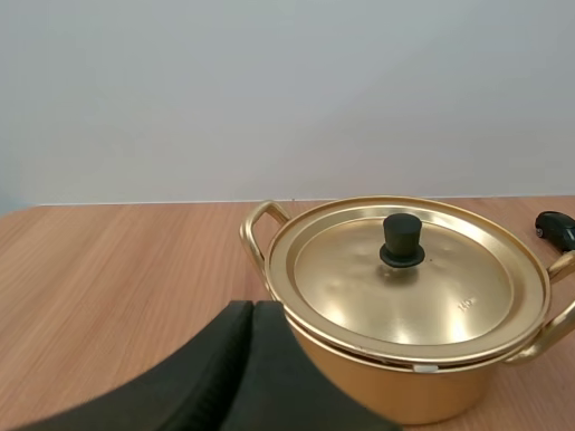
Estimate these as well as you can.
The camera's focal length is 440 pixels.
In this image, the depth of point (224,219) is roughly 475 mm.
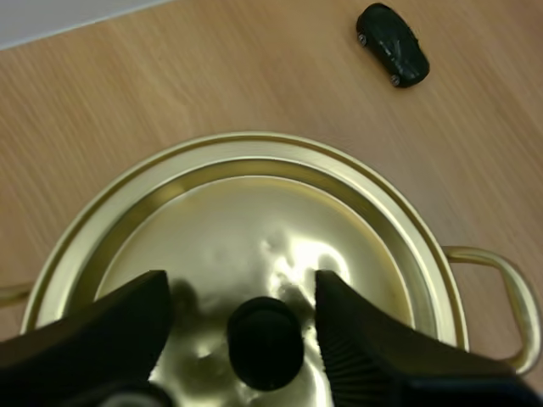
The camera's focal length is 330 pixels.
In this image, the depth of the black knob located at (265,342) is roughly 111 mm.
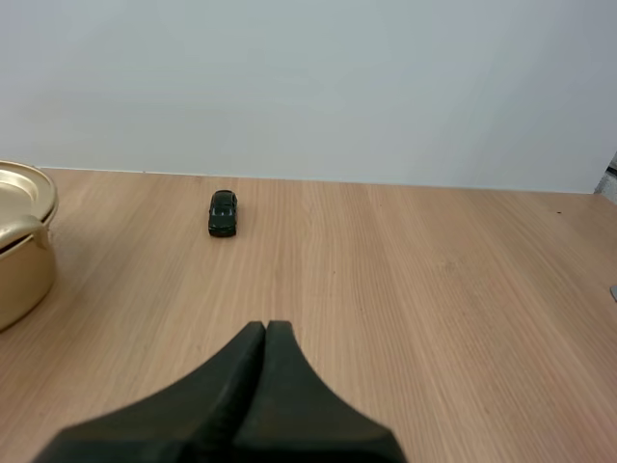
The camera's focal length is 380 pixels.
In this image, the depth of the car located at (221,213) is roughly 377 mm.
